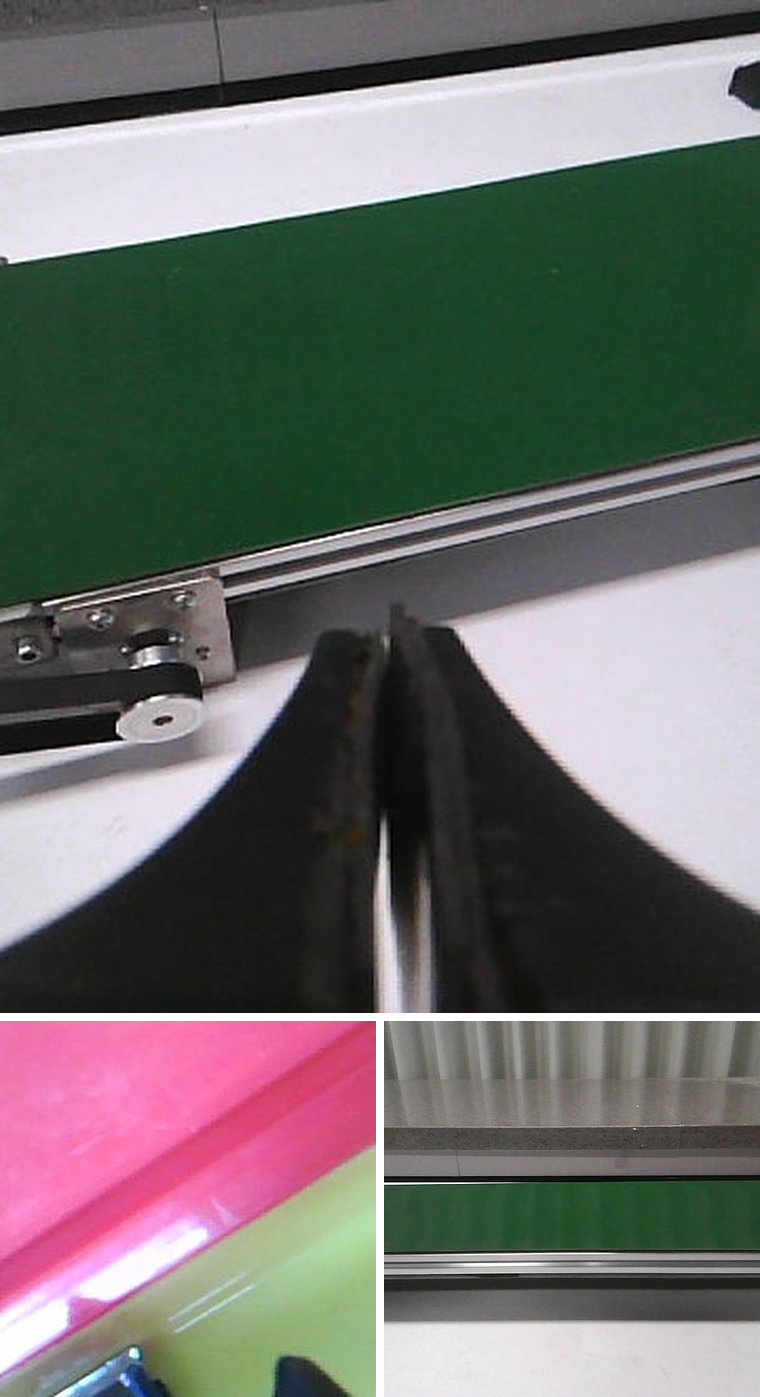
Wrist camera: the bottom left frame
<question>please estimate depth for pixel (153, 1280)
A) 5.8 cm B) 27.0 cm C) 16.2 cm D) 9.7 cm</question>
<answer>C</answer>
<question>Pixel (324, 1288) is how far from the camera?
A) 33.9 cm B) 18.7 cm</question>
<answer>B</answer>
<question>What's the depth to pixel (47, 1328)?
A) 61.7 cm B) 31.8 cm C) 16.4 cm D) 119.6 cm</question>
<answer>C</answer>
